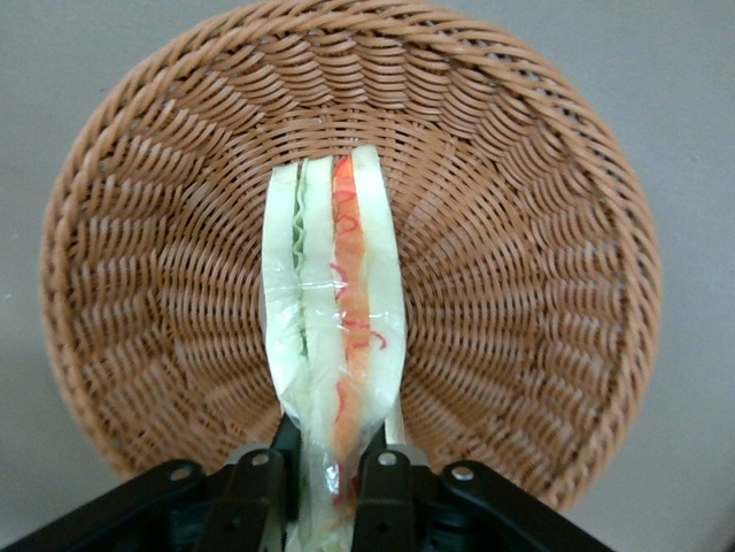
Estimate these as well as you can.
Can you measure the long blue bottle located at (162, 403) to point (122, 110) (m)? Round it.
No long blue bottle in view.
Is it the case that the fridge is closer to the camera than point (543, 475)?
Fridge not found.
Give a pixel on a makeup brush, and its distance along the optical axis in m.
Can't see any makeup brush.
distance from camera to point (258, 91) (m)? Round it.
0.21
Give me the range from the camera to point (454, 358). (in m) Round it.
0.26
